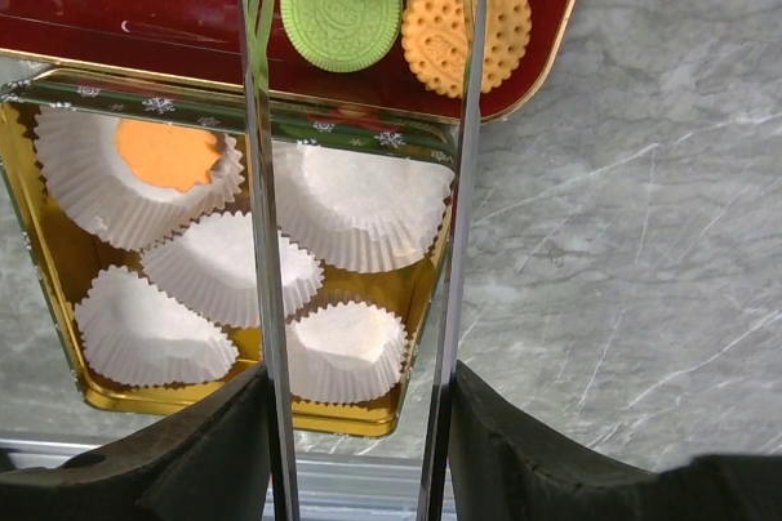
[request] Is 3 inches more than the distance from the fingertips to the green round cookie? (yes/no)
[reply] No
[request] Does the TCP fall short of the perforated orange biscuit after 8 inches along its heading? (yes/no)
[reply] No
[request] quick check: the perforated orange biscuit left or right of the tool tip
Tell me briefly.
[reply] Easy: right.
